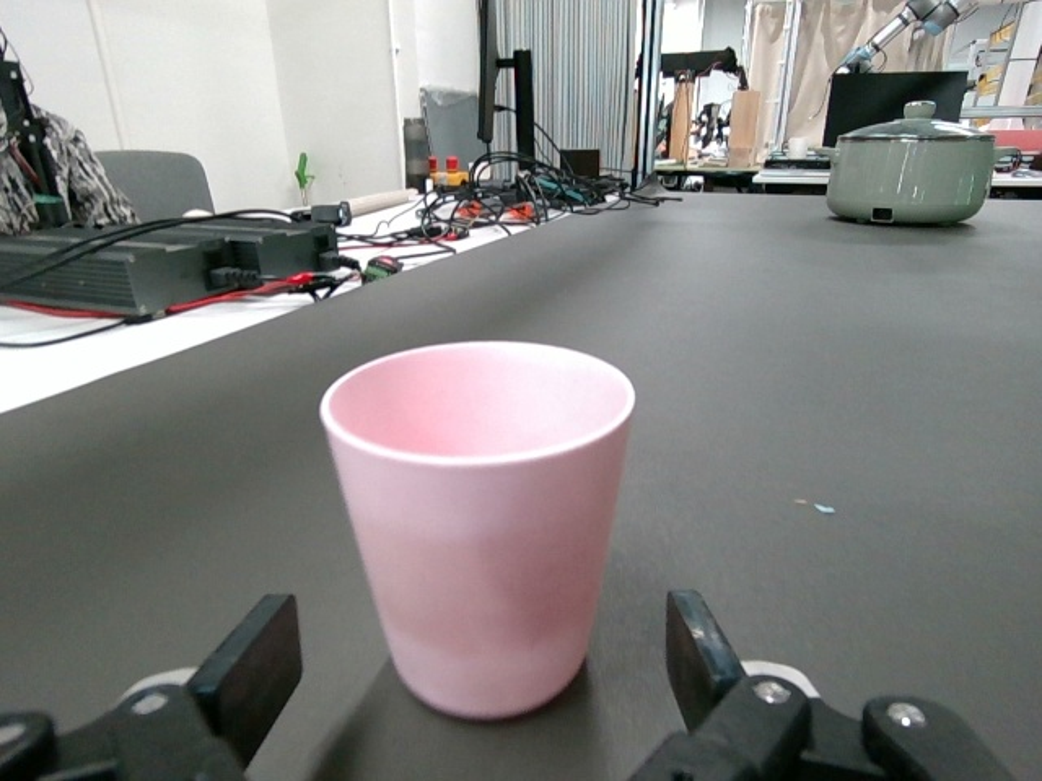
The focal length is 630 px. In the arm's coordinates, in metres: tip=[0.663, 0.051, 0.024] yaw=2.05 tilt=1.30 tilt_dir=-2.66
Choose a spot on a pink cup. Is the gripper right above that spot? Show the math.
Pink cup: pixel (479, 524)
Where the gripper would land: (490, 694)
Gap right in the image ≈ 0.002 m
Gap up in the image ≈ -0.020 m, ignoring height (the point only appears above the landing spot because of the viewpoint)
Image right, in the arm's axes = (cos(yaw), sin(yaw)) = (cos(2.05), sin(2.05)) = (-0.461, 0.887)
Image up, in the arm's axes = (-sin(yaw), cos(yaw)) = (-0.887, -0.461)
Move = gap right × image right + gap up × image up = 0.002 × (-0.461, 0.887) + (-0.020) × (-0.887, -0.461) = (0.017, 0.011) m
Target = tip + move = (0.663, 0.051) + (0.017, 0.011) = (0.680, 0.062) m
Length of the move = √(0.017² + 0.011²) = 0.02025 m
Lined up (within 0.02 m)? 0.02025 ≥ 0.02, so no
